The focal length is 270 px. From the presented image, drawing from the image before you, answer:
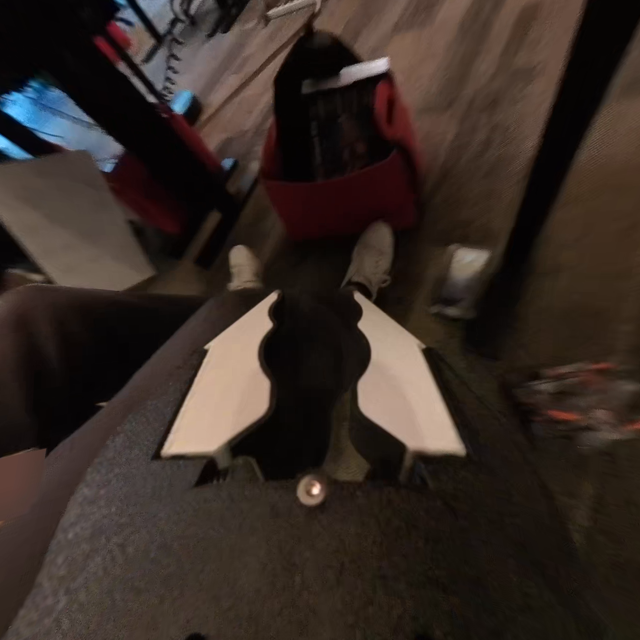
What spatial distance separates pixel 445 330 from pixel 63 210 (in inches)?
46.45

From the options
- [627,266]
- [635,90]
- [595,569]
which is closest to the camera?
[595,569]

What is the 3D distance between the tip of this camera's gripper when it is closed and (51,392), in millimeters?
331

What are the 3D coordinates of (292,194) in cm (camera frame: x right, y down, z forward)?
(-7.2, -33.3, 71.3)

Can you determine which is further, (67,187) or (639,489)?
(67,187)

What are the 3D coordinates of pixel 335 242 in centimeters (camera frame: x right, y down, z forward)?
(5.2, -26.0, 89.7)

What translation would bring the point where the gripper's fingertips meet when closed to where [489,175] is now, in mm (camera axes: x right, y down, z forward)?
(482, -396, 609)

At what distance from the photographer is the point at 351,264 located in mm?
773

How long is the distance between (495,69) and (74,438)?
1372mm

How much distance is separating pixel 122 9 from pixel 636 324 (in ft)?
19.343

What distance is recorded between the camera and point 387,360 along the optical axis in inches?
3.51

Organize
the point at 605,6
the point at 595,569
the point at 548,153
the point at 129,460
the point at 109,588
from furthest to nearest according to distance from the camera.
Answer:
the point at 595,569 > the point at 548,153 > the point at 605,6 > the point at 129,460 > the point at 109,588

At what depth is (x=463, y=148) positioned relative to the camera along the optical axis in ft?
2.720

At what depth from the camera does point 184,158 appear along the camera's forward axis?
923 millimetres

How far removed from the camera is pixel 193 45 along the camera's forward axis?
230.4 centimetres

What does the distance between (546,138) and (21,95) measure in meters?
4.811

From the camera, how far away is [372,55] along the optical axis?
119.7 centimetres

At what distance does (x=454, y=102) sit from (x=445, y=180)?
1.115 feet

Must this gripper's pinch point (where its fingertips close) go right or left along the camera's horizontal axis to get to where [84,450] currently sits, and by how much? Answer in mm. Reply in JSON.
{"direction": "left", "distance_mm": 135}

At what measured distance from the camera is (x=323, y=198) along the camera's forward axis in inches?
27.53

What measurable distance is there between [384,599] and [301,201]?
0.786m

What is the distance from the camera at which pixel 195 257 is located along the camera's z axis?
113.3 cm

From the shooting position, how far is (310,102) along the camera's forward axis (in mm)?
713

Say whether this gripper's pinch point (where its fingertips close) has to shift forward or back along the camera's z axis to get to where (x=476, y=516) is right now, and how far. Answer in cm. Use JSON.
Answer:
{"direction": "back", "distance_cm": 10.2}

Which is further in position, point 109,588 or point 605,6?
point 605,6

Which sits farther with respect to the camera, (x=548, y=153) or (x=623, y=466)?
(x=623, y=466)

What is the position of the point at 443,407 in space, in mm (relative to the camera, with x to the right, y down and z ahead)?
(34, 24, 73)
